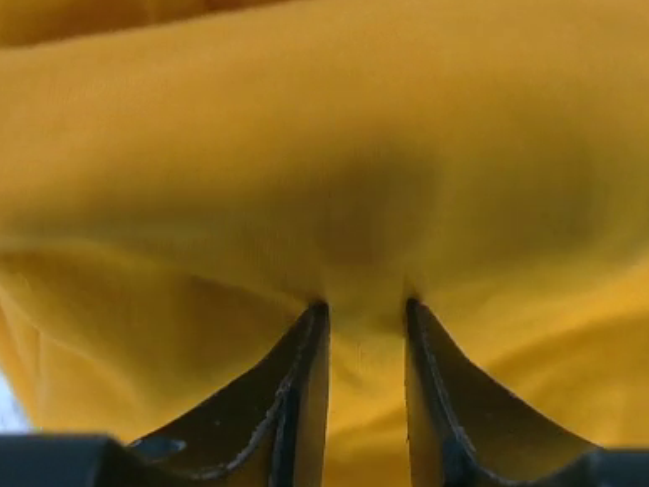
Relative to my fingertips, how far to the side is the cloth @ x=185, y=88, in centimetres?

2.7cm left, approximately.

